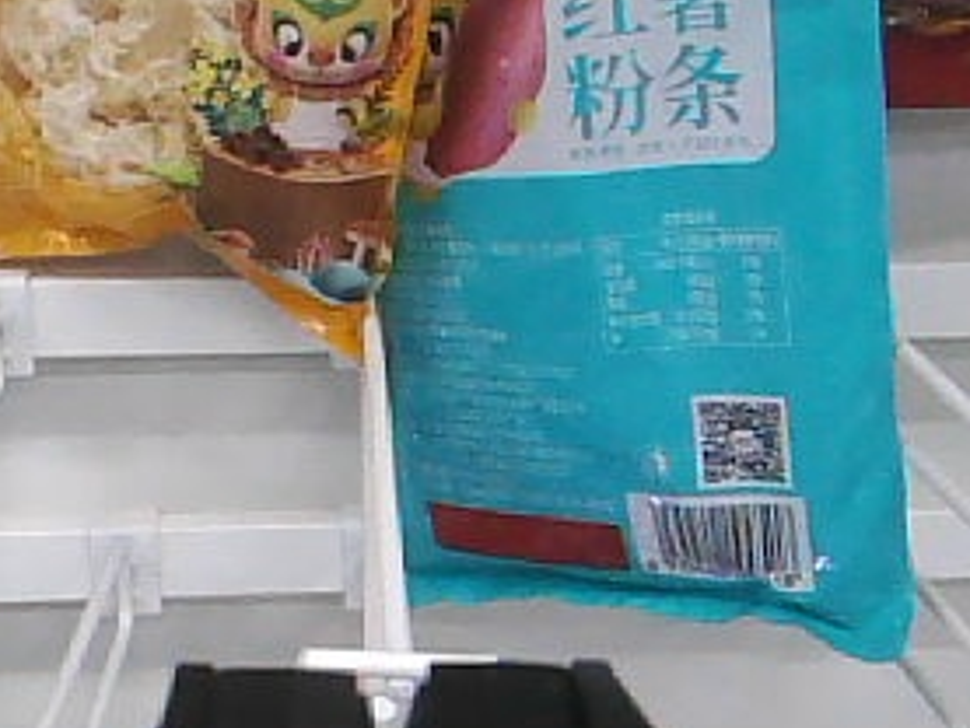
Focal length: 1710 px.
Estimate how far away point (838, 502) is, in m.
0.529
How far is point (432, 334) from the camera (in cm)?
57.2
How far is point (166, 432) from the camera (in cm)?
66.2
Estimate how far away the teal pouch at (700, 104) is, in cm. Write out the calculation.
True size ≈ 14.1 cm
Endpoints: (418, 120), (880, 95)
Size in the image = √((880 - 418)² + (120 - 95)²) = 463 px
Distance = focal length · true size / size in the image = 1710 · 14.1 / 463 = 52.1 cm
